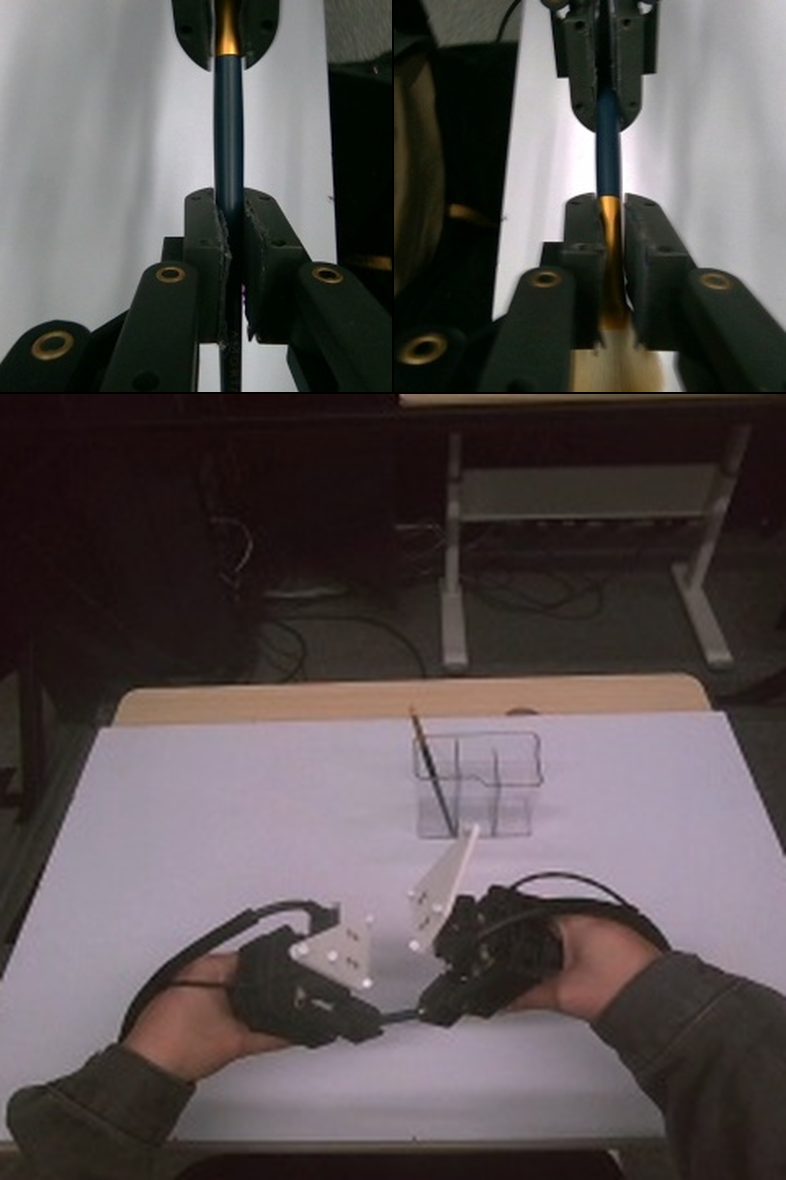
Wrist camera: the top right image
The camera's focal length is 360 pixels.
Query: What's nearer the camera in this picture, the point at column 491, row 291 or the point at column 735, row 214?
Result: The point at column 735, row 214.
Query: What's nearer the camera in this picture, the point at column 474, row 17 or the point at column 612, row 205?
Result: The point at column 612, row 205.
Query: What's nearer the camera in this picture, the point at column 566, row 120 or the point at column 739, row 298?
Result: The point at column 739, row 298.
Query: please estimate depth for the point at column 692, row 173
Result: Approx. 20.9 centimetres.
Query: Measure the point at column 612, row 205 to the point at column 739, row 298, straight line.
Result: Approx. 4.5 centimetres.
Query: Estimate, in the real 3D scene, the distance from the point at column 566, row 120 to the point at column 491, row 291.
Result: Approx. 16.8 centimetres.
